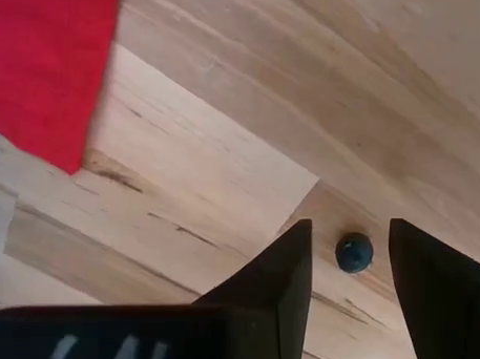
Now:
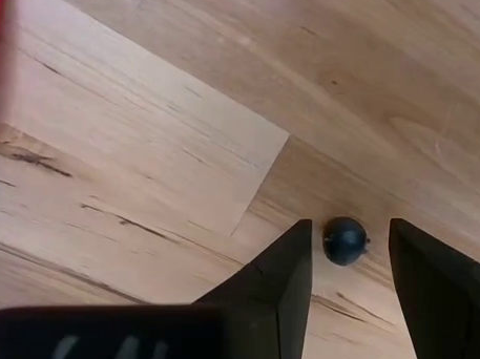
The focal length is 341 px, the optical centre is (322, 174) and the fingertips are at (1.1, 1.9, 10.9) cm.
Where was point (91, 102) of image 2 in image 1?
[163, 139]
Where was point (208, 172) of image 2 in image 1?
[251, 200]
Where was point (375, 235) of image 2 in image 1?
[378, 258]
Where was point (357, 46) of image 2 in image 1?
[380, 119]
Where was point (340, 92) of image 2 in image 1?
[363, 152]
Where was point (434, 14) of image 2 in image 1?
[445, 101]
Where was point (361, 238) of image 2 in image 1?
[368, 256]
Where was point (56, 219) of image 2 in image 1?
[126, 222]
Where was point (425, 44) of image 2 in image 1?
[436, 123]
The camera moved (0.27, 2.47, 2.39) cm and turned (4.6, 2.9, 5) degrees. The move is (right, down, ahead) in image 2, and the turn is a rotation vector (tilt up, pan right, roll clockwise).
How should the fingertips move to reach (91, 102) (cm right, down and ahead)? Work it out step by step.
Match in image 1: (163, 139)
Lens distortion: small
Corrected for the turn = (163, 139) rotated by (-4.6, -2.9, -5) degrees = (141, 181)
Parallax in y = 181 - 102 = 79 px
Pixels from centre = 181 - 174 = 7 px
Depth = (focal length · move down - pixels from centre · move ahead) / parallax = (341 · 2.47 - 7 · 2.39) / 79 = (842.27 - 16.73) / 79 = 825.54 / 79 = 10.4 cm
Right of the camera = (x - centre x) · depth / focal length = (91 - 322) · 10.4 / 341 = -7.0 cm
Down from the camera = (y - centre y) · depth / focal length = (102 - 174) · 10.4 / 341 = -2.2 cm
Offset = (right, down, depth) - fingertips = (-7.0, -2.2, 10.4) - (1.1, 1.9, 10.9) = (-8.1, -4.1, -0.5) cm
Between the fingers? no
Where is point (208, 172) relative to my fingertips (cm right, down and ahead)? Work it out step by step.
Match in image 1: (251, 200)
Lens distortion: small
Corrected for the turn = (251, 200) rotated by (-4.6, -2.9, -5) degrees = (236, 235)
Parallax in y = 235 - 172 = 63 px
Pixels from centre = 235 - 174 = 61 px
Depth = (focal length · move down - pixels from centre · move ahead) / parallax = (341 · 2.47 - 61 · 2.39) / 63 = (842.27 - 145.79) / 63 = 696.48 / 63 = 11.1 cm
Right of the camera = (x - centre x) · depth / focal length = (208 - 322) · 11.1 / 341 = -3.7 cm
Down from the camera = (y - centre y) · depth / focal length = (172 - 174) · 11.1 / 341 = -0.1 cm
Offset = (right, down, depth) - fingertips = (-3.7, -0.1, 11.1) - (1.1, 1.9, 10.9) = (-4.8, -2.0, 0.2) cm
Between the fingers? maybe
